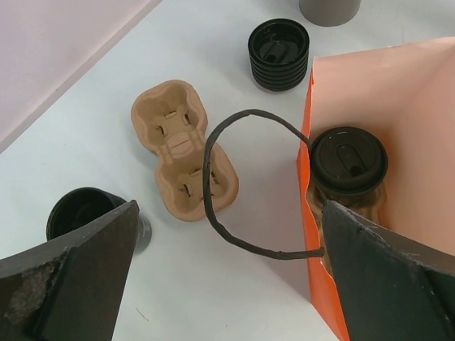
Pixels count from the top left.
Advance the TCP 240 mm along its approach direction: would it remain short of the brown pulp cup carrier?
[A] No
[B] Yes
B
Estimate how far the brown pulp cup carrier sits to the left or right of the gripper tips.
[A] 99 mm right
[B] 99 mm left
B
